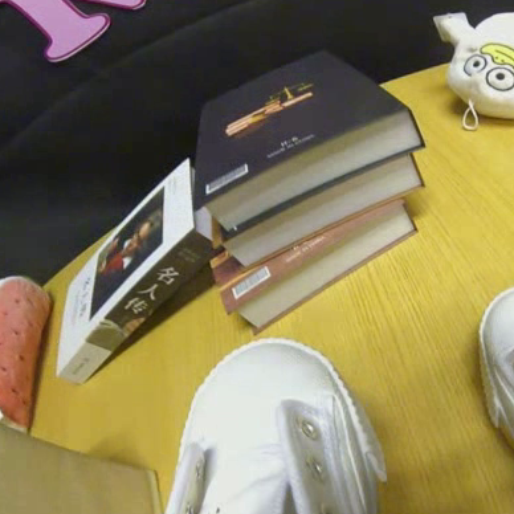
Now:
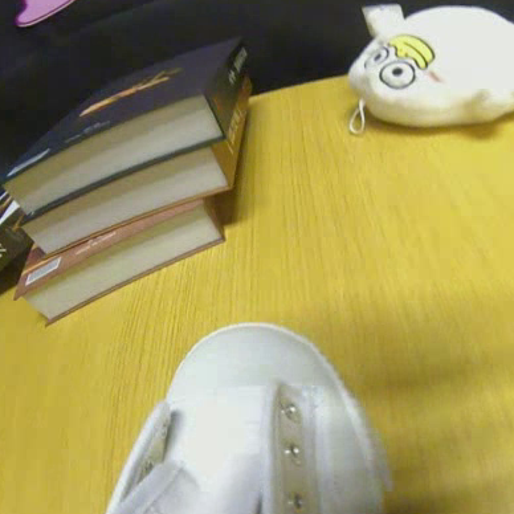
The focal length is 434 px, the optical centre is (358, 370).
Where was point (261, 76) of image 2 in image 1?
hidden
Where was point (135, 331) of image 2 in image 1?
[378, 316]
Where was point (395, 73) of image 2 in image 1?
[498, 78]
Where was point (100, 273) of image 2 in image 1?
[311, 274]
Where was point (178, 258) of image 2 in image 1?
[381, 251]
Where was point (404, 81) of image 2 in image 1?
[508, 84]
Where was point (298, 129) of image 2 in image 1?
hidden
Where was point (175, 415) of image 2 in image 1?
out of view
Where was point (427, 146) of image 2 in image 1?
out of view
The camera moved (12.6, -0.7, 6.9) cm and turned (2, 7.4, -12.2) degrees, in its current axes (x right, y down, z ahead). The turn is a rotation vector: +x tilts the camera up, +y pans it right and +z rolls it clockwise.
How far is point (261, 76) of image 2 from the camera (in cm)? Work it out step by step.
Match in image 1: hidden, so can't triangulate
Depth by eye ≈ 49.3 cm
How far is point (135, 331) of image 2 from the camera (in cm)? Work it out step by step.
Match in image 1: (378, 316)
Lens distortion: too large to triangulate
Depth by eye ≈ 25.7 cm
